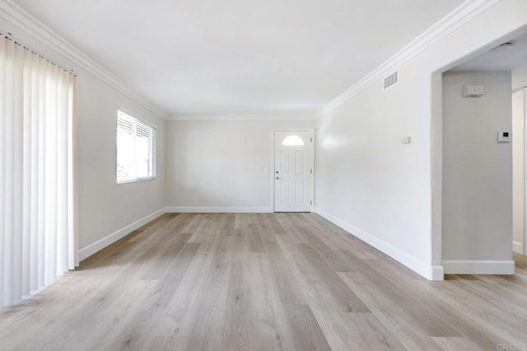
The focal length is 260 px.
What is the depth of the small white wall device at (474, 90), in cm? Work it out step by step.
Endpoints: (462, 90), (484, 90)
Actual span ≈ 25.3 cm
Apparent span = 484 - 462 = 22 px
Depth = focal length * actual span / apparent span = 260 * 25.3 / 22 = 299.0 cm
